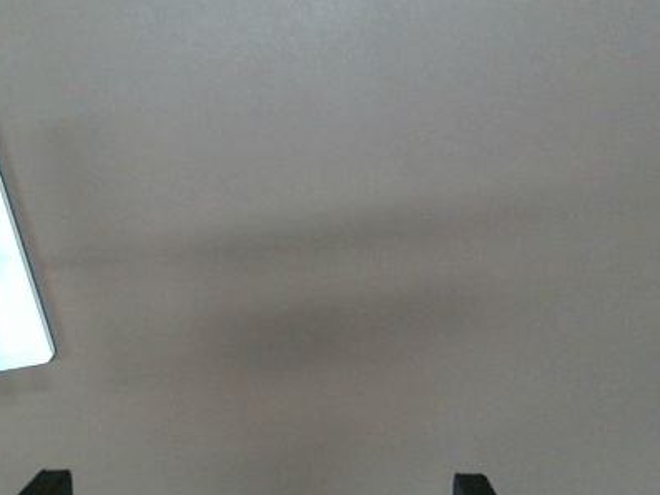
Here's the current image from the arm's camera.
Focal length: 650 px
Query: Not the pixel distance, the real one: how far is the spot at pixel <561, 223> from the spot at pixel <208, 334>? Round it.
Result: 13 inches
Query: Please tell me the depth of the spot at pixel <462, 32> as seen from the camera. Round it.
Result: 21 inches
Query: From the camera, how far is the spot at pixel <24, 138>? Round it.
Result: 22 inches
